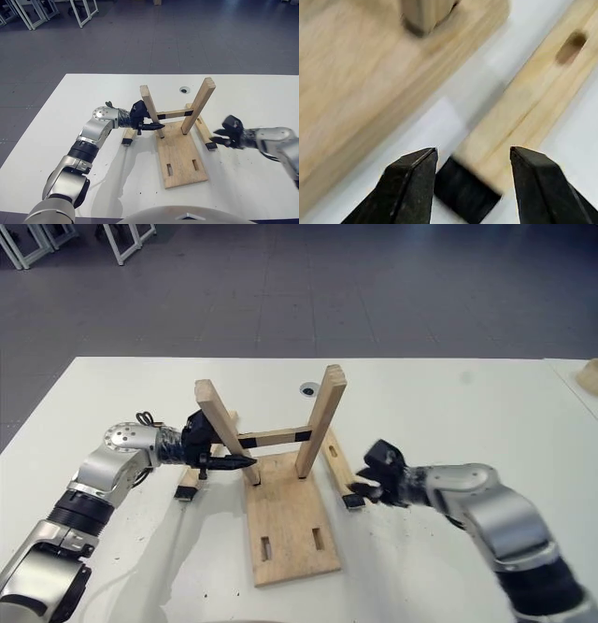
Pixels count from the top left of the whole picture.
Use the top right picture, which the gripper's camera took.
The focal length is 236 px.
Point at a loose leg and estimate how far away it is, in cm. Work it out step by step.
Pixel: (556, 87)
Edges: (524, 65), (570, 101)
Size in pixels = sqrt((570 - 524)**2 + (101 - 65)**2) = 58 px
Physical size ~ 3.6 cm
Depth = focal length * physical size / size in pixels = 236 * 3.6 / 58 = 14.6 cm
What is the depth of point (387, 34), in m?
0.146
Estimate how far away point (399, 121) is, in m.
0.152
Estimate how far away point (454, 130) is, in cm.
15.3
